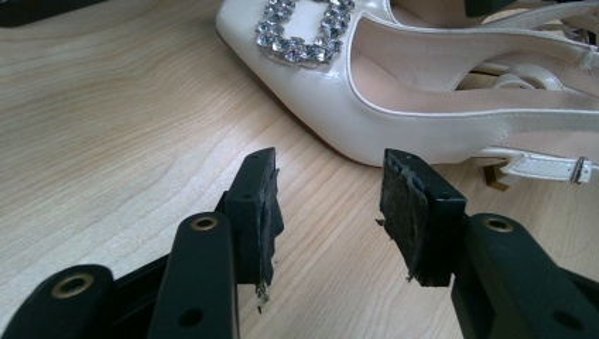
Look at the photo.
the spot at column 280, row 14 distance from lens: 149mm
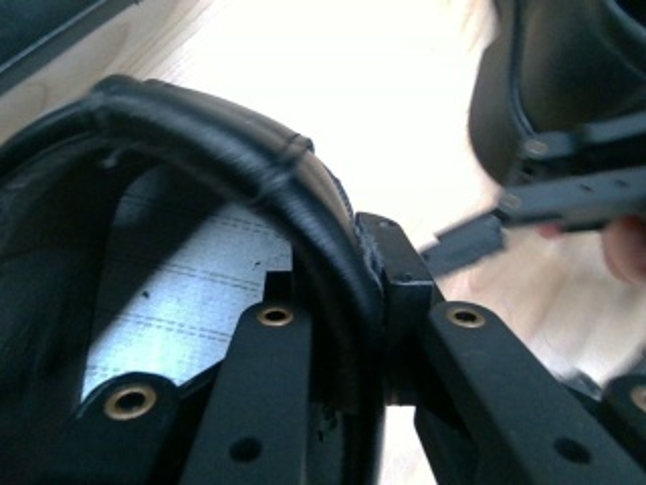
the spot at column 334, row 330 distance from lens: 78mm
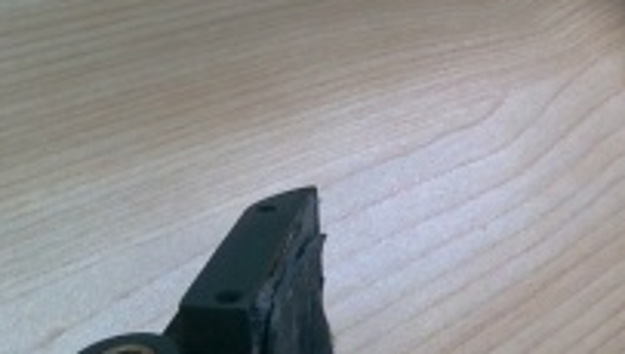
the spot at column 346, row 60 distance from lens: 184mm
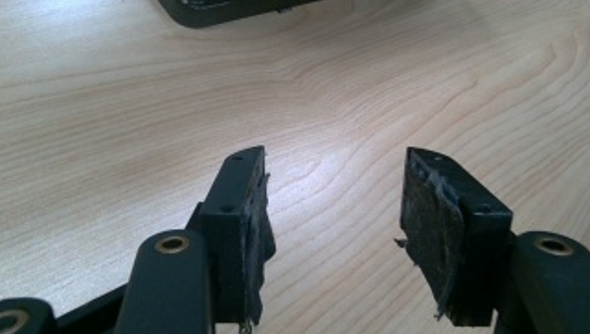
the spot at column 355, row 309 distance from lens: 164mm
